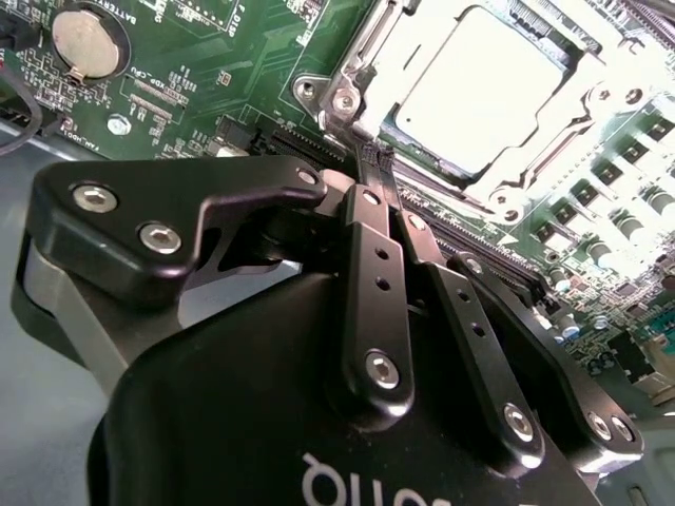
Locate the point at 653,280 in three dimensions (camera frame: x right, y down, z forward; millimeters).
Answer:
(145, 13, 188)

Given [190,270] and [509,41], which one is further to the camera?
[509,41]

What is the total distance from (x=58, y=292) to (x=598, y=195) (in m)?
0.171

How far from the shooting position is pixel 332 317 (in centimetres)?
8.3

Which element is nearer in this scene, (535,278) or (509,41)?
(509,41)

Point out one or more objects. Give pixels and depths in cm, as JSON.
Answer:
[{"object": "cpu cover", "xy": [363, 69], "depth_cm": 13.1}, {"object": "round coin battery", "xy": [91, 41], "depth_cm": 12.8}]

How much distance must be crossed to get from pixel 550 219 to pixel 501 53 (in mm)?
75

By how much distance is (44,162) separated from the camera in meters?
0.146

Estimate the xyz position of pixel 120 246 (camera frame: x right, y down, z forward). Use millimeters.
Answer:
(-35, -1, 69)

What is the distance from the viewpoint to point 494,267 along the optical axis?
18.2 centimetres

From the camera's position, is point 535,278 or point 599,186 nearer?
point 599,186

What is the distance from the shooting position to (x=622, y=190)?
0.500ft

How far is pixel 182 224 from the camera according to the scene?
0.260 ft

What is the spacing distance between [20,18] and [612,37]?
0.603 feet

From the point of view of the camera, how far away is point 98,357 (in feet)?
0.230

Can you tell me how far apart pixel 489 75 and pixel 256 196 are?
8.3 centimetres

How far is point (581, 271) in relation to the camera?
7.31 inches

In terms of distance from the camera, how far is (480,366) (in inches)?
3.19
